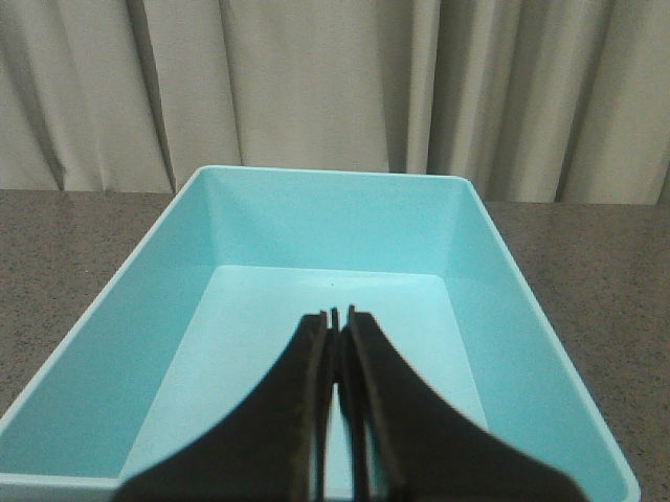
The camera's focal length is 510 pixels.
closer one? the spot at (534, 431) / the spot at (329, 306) spot at (534, 431)
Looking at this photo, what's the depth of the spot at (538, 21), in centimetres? 60.7
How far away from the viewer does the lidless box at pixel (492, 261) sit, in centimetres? 36.1
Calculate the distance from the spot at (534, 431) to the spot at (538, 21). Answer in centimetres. 50.4
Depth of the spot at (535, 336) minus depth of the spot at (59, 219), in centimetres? -30.9
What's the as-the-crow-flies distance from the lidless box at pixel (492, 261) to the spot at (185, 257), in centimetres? 23.5
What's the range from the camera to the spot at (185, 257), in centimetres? 41.1
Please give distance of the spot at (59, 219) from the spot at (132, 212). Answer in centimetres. 7.8
